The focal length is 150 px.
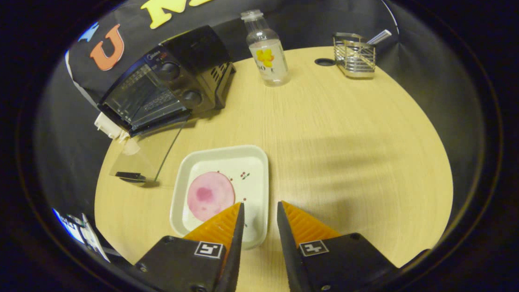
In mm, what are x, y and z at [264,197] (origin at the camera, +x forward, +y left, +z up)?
(158, -6, -65)

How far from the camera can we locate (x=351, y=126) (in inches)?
7.28

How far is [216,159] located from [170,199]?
0.118 metres

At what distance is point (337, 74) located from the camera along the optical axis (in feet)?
0.857

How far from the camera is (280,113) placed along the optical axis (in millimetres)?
239

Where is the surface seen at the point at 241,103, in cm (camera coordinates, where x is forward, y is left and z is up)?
(28.6, 3.5, 9.6)

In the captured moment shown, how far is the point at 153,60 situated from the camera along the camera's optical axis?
154 mm

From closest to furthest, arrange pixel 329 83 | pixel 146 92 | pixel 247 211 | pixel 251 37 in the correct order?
pixel 247 211 → pixel 251 37 → pixel 329 83 → pixel 146 92

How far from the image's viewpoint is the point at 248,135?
23.1 cm

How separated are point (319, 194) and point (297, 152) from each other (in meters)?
0.068

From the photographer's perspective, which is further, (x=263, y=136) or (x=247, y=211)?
(x=263, y=136)

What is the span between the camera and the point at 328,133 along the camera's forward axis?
0.623 ft

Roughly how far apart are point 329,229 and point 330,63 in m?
0.392

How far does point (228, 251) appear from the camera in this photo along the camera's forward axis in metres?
0.068

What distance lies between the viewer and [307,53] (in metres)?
0.359

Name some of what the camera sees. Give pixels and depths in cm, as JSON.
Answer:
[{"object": "round pink food slice", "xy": [211, 195], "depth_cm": 18.4}, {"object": "square white tray", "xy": [256, 161], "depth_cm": 19.7}, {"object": "pale wooden tabletop", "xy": [354, 152], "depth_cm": 16.4}]

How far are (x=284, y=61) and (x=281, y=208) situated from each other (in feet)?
0.928

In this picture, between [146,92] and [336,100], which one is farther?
[146,92]
